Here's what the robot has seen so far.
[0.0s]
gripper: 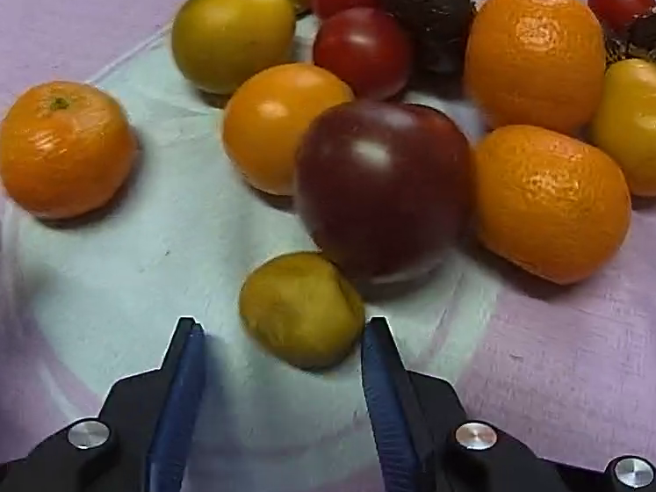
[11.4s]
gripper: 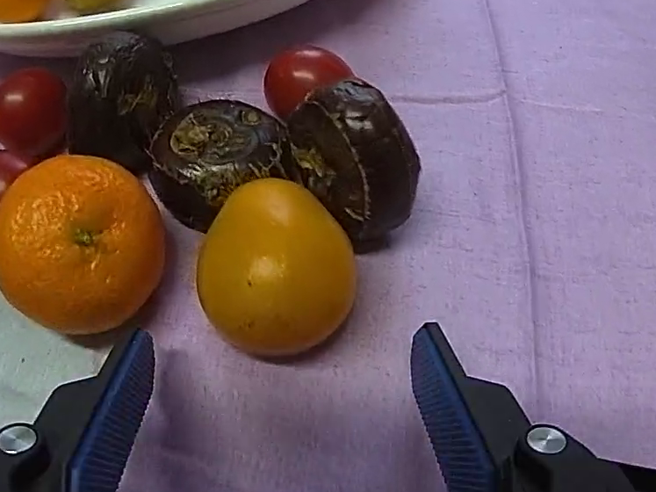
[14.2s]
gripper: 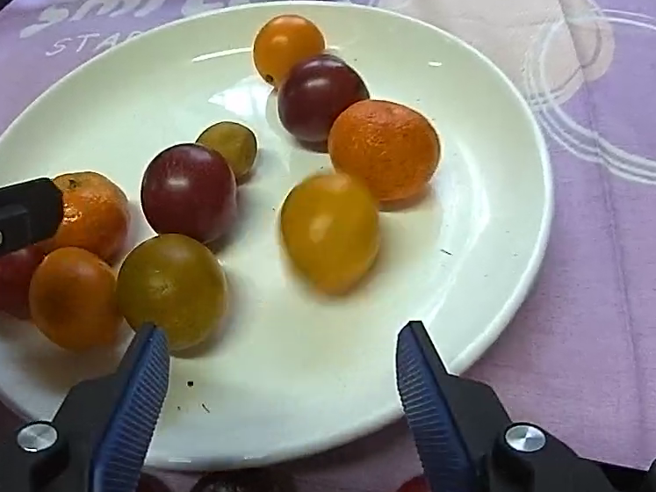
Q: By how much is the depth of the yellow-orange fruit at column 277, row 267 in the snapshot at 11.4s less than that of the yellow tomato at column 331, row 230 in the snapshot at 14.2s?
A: 3 inches
